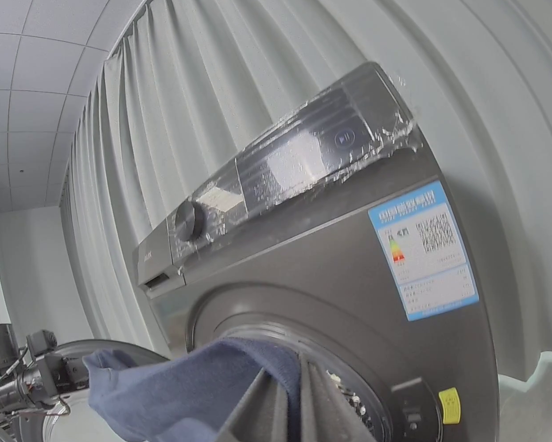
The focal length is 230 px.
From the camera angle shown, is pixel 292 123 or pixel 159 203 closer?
pixel 292 123

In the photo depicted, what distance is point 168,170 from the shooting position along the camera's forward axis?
119.0cm

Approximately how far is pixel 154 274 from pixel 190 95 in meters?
0.976

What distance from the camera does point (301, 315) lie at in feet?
0.851

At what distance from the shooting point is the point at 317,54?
2.365 ft

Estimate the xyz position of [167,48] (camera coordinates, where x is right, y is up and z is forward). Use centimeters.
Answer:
(-69.2, 108.7, 118.9)

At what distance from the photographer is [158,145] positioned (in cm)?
122.6

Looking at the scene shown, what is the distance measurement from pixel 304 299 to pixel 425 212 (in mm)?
157

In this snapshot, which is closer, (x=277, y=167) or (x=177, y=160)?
(x=277, y=167)

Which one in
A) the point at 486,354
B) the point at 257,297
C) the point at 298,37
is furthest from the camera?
the point at 298,37

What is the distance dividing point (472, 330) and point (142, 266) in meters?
0.552

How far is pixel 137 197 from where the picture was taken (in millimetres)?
1375

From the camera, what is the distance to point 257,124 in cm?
90.5

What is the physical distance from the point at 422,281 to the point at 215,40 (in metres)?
1.295

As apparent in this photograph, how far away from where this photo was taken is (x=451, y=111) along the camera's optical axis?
52.1cm

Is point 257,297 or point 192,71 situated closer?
point 257,297

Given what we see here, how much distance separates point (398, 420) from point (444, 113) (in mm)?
727

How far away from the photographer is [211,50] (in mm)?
943

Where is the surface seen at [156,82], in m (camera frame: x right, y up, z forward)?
(-0.727, 0.842, 1.195)

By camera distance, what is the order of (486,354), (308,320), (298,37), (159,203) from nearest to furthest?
(486,354), (308,320), (298,37), (159,203)

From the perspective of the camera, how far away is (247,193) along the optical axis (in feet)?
0.851

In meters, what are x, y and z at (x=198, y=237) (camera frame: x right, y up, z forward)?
(-0.109, -0.023, 0.315)

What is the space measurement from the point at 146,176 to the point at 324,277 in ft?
4.760
